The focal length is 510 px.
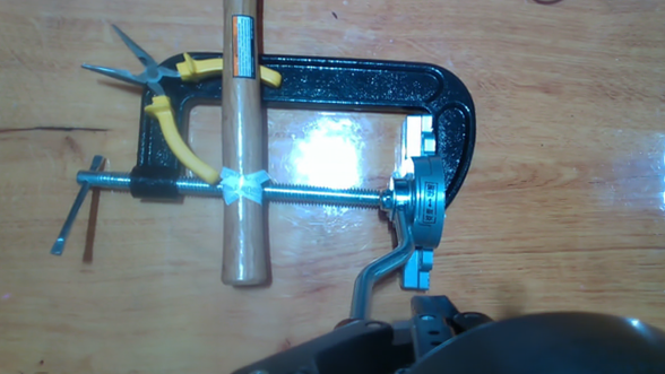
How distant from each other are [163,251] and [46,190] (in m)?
0.119

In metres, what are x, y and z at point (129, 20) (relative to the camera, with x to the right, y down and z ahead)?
(-0.188, -0.154, 0.481)

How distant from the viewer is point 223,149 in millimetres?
431

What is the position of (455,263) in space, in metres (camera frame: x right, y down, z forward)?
(0.110, 0.069, 0.456)

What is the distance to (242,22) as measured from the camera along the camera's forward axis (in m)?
0.431

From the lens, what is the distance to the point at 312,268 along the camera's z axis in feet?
1.502

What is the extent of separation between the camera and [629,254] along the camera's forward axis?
17.87 inches

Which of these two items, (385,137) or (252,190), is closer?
(252,190)

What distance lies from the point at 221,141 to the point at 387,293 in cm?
20.3

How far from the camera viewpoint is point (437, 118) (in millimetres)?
456

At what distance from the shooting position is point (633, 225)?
1.497 feet

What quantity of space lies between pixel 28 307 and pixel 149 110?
8.13 inches

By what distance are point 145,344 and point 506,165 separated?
0.358m

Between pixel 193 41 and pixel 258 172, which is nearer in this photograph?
pixel 258 172

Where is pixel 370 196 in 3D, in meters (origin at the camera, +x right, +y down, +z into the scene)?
(0.033, 0.008, 0.448)

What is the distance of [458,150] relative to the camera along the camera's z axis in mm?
454

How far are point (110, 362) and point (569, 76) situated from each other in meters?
0.485

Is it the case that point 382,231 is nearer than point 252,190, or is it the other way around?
point 252,190

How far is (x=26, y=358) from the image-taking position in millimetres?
452

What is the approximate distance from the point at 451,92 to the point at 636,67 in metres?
0.176

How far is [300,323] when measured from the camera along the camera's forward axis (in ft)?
1.487
